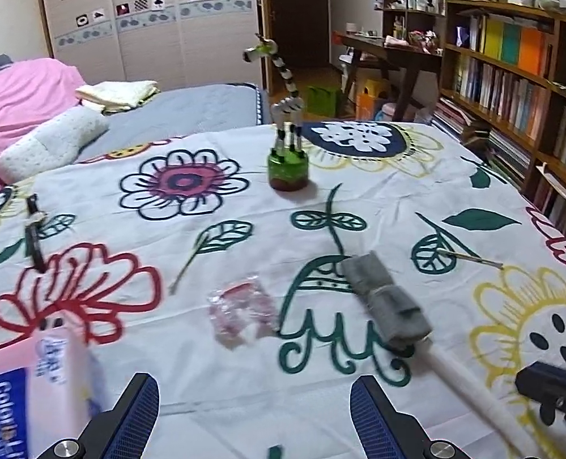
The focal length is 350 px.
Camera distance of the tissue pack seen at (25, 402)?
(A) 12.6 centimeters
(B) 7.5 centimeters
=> (A) 12.6 centimeters
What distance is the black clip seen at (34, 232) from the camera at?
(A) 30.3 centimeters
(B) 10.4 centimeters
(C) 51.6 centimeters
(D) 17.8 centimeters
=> (A) 30.3 centimeters
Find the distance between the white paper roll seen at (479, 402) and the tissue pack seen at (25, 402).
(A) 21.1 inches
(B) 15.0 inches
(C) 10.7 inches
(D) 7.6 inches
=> (C) 10.7 inches
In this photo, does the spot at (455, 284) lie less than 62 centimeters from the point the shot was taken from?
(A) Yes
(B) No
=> (A) Yes
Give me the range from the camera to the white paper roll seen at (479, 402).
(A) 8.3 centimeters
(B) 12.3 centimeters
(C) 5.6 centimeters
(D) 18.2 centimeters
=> (D) 18.2 centimeters
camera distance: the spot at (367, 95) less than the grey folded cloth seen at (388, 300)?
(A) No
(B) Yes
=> (A) No
